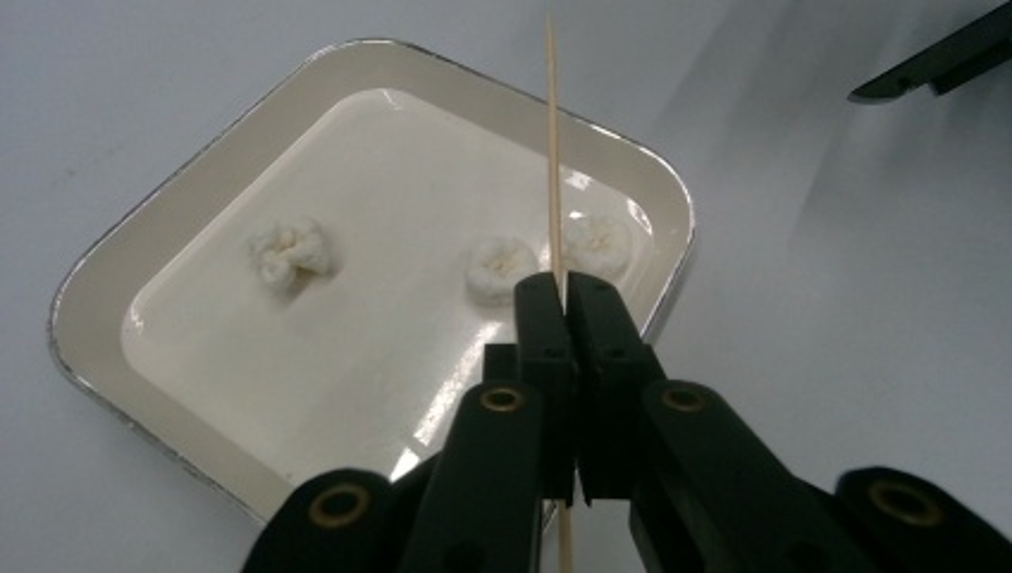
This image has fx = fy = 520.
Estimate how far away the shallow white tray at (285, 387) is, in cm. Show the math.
Physical size ≈ 15.0 cm
Edges: (181, 458), (467, 70)
Apparent size = √((467 − 181)² + (458 − 70)²) = 482 px
Distance = focal length × physical size / apparent size = 520 × 15.0 / 482 = 16.2 cm
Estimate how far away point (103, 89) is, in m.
0.205
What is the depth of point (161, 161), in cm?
18.9
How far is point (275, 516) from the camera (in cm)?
5.5
